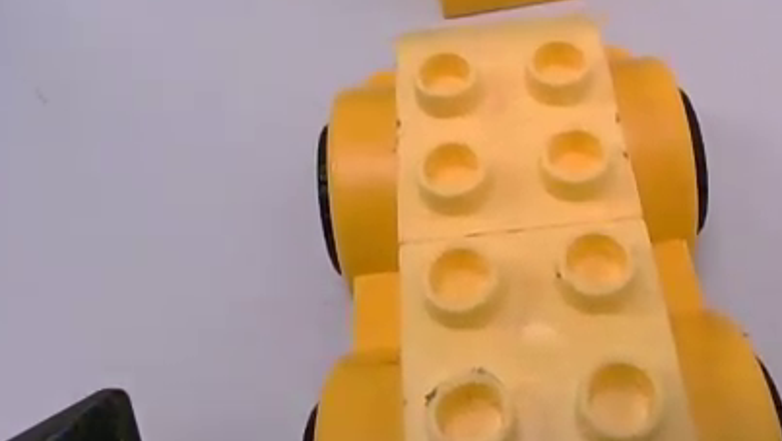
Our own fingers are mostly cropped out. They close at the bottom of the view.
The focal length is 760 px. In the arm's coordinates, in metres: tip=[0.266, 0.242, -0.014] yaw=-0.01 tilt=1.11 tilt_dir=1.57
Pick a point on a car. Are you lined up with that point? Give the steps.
Car: at (524, 203)
Where the gripper would land if lowered straight down: (512, 430)
Gap right in the picture ~ 0.002 m
Gap up in the picture ~ 0.024 m
Picture right, in the arm's axes = (cos(yaw), sin(yaw)) = (cos(-0.01), sin(-0.01)) = (1.000, -0.010)
Picture up, in the arm's axes = (-sin(yaw), cos(yaw)) = (0.010, 1.000)
Move = gap right * picture right + gap up * picture up = 0.002 * (1.000, -0.010) + 0.024 * (0.010, 1.000) = (0.002, 0.024) m
Goal = tip + move = (0.266, 0.242) + (0.002, 0.024) = (0.268, 0.266) m
Distance to move = sqrt(0.002**2 + 0.024**2) = 0.024 m
Lined up (within 0.02 m)? 0.024 >= 0.02, so no
